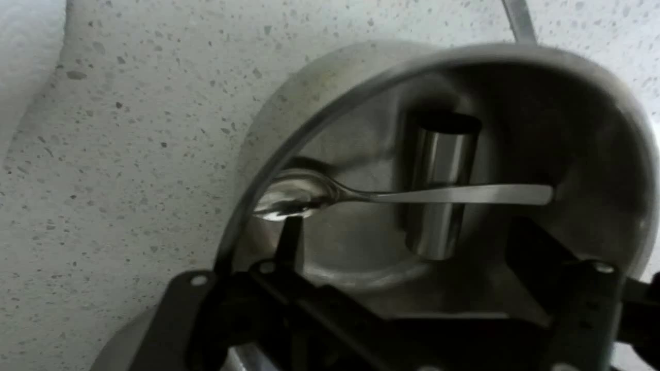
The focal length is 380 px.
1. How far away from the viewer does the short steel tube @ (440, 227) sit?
21.0 cm
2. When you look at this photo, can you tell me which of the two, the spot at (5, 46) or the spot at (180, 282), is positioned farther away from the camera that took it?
The spot at (5, 46)
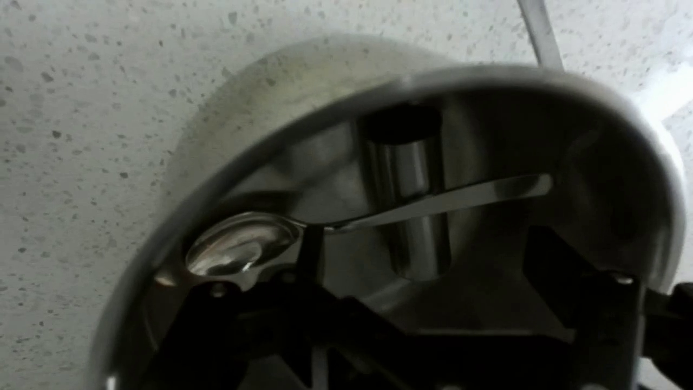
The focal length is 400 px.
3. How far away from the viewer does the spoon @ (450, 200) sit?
16.7 cm
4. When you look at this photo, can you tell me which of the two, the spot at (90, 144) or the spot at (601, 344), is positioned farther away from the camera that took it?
The spot at (90, 144)
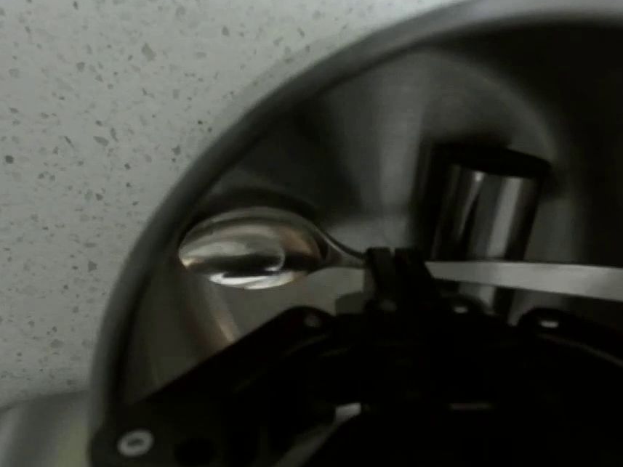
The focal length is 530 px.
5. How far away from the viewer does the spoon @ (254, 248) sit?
18.7 cm
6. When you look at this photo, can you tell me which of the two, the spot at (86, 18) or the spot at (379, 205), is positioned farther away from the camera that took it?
The spot at (379, 205)
